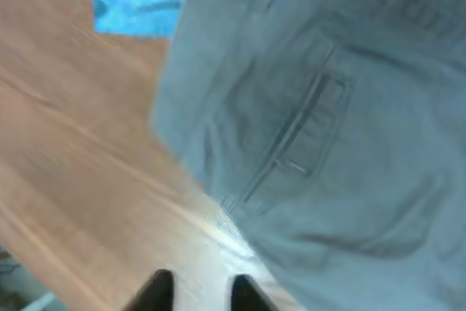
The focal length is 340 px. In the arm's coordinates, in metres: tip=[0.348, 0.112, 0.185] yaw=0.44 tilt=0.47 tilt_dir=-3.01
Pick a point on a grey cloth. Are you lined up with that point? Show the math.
Grey cloth: at (345, 114)
Spot straight below the gripper: (312, 142)
Gap right in the picture ≈ 0.021 m
Gap up in the picture ≈ 0.023 m
Picture right, in the arm's axes = (cos(yaw), sin(yaw)) = (cos(0.44), sin(0.44)) = (0.905, 0.426)
Picture up, in the arm's axes = (-sin(yaw), cos(yaw)) = (-0.426, 0.905)
Move = gap right * picture right + gap up * picture up = 0.021 * (0.905, 0.426) + 0.023 * (-0.426, 0.905) = (0.009, 0.030) m
New position = tip + move = (0.348, 0.112) + (0.009, 0.030) = (0.357, 0.142) m
Distance to move = sqrt(0.009^2 + 0.030^2) = 0.031 m
Lined up (within 0.02 m)? 0.031 >= 0.02, so no
